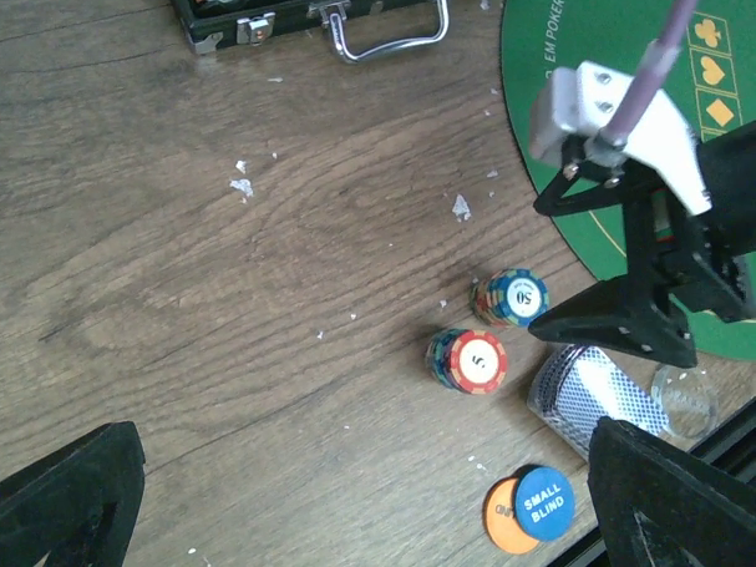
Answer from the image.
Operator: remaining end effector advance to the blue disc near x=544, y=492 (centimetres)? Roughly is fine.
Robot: Approximately 17 centimetres.
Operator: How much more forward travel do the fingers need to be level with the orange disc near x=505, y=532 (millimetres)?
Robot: Estimated 154 millimetres.
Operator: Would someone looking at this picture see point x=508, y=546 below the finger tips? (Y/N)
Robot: Y.
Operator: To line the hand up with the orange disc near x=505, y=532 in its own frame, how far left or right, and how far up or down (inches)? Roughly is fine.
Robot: You'd move 4 inches to the right and 9 inches down.
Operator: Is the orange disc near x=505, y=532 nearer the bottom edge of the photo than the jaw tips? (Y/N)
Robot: Y.
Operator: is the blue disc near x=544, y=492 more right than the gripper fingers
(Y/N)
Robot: Y
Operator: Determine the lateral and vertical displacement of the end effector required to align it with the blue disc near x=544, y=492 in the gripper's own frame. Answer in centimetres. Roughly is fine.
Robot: To center the blue disc near x=544, y=492 on the tool axis, the gripper moves 13 centimetres to the right and 21 centimetres down.
